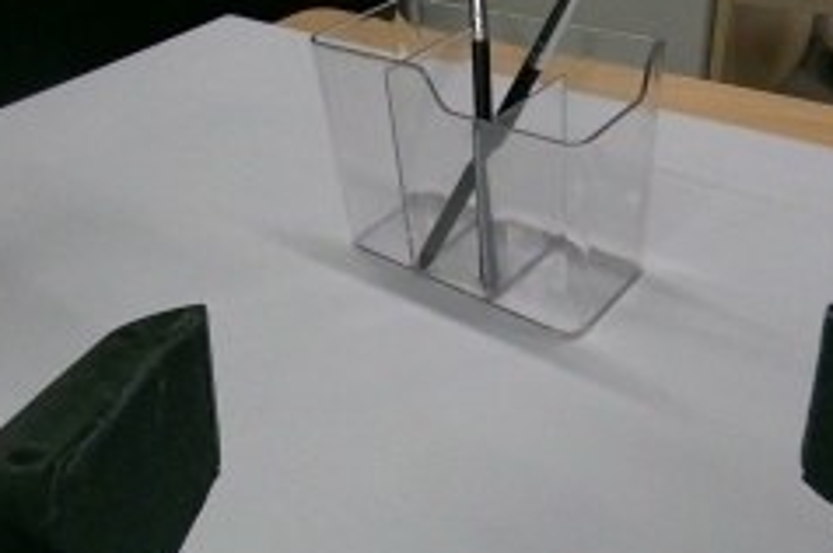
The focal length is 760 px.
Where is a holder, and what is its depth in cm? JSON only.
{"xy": [544, 246], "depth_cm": 28.1}
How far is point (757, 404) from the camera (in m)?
0.265
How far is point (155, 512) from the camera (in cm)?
7.9
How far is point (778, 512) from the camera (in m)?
0.230
